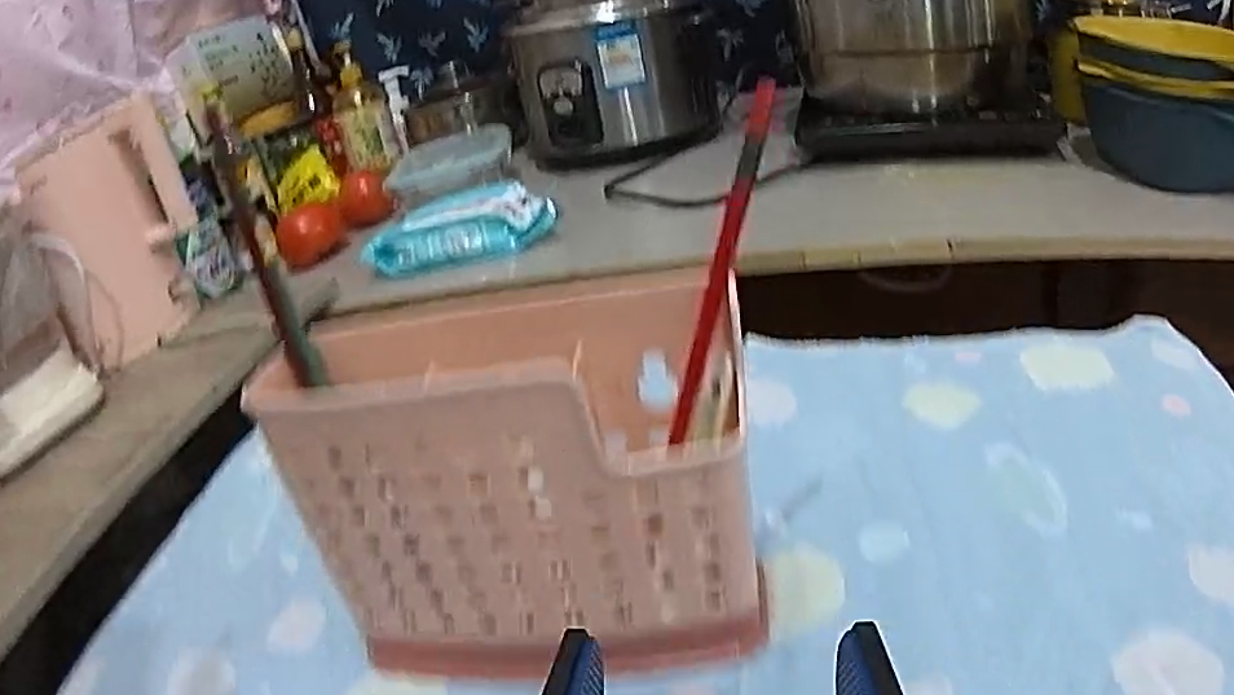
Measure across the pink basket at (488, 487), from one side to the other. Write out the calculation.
Real size ≈ 15.8 cm
Edge pixels: (480, 295), (523, 674)
Size in pixels = √((523 - 480)² + (674 - 295)²) = 381 px
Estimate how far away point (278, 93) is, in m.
1.057
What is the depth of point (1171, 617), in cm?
30.1
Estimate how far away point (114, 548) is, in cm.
45.5
